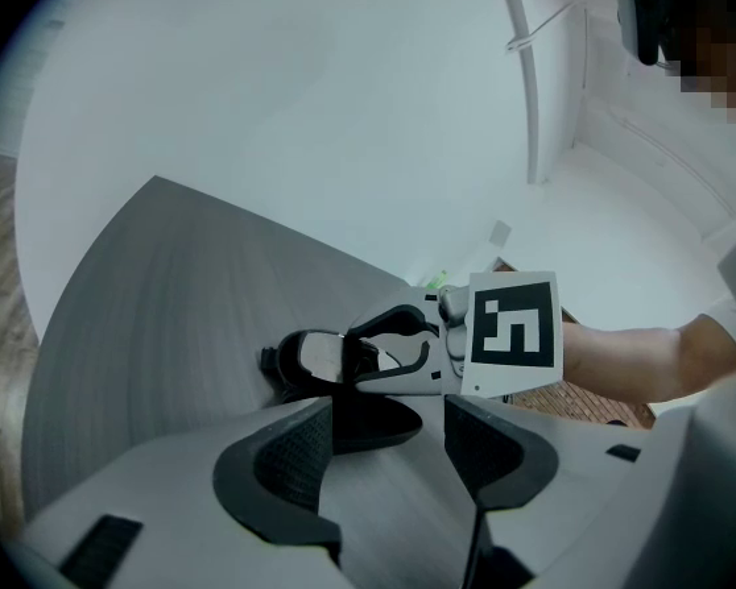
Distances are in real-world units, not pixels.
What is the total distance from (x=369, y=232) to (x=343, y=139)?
1.239 ft

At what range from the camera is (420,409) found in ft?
0.87

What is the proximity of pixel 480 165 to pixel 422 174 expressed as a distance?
1.472 feet

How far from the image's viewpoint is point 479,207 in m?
1.15

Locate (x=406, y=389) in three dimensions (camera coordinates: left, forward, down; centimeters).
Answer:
(-3.1, 15.2, 7.9)

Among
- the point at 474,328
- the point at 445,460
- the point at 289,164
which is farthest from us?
the point at 289,164

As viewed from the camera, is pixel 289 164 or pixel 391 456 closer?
pixel 391 456

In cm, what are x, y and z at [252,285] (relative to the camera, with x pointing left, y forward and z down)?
(17.2, 27.8, -1.4)

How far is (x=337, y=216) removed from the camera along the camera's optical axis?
68.4 cm

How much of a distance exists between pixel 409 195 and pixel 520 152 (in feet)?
3.37

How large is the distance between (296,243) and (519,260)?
1787 mm

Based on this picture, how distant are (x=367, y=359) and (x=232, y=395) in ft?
0.43

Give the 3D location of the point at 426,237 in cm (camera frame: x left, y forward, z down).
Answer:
(-32.3, 105.6, -31.9)

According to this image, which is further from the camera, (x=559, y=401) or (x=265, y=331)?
(x=559, y=401)

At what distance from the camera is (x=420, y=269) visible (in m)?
1.24

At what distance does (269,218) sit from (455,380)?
2.048 feet

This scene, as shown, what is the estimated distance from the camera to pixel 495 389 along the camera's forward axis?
0.298 ft

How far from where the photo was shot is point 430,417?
262 millimetres

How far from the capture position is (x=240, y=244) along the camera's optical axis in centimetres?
34.1

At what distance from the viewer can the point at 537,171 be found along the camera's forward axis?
1141 mm

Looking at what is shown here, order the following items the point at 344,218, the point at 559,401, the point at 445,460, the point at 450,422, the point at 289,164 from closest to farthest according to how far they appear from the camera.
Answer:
the point at 450,422 → the point at 445,460 → the point at 289,164 → the point at 344,218 → the point at 559,401

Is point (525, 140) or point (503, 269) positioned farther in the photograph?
point (503, 269)

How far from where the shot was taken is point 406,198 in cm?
79.6
